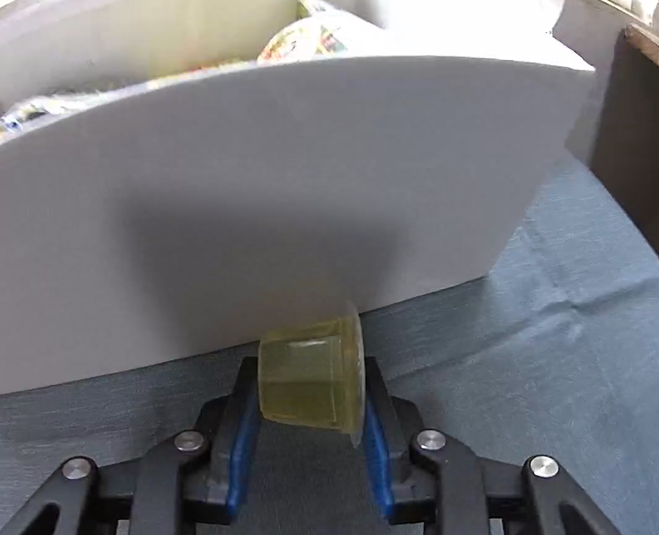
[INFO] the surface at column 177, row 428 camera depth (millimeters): 135
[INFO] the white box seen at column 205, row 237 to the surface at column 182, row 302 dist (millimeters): 32
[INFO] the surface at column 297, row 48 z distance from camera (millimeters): 170
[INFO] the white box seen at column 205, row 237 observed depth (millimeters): 97
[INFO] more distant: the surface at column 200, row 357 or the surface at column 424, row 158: surface at column 200, row 357
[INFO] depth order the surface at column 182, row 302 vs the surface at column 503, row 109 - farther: surface at column 182, row 302
